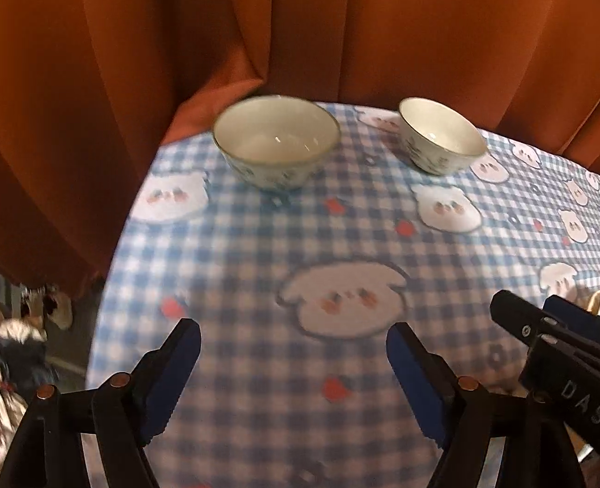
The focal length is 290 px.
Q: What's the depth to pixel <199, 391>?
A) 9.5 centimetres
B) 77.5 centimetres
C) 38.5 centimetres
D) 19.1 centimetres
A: D) 19.1 centimetres
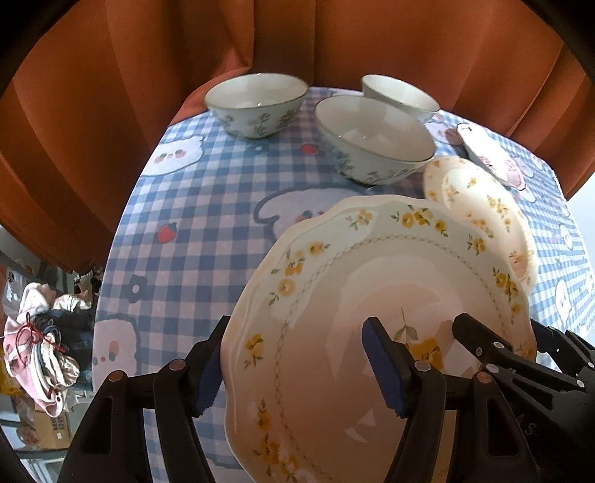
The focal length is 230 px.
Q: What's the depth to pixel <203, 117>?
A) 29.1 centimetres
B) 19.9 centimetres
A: A) 29.1 centimetres
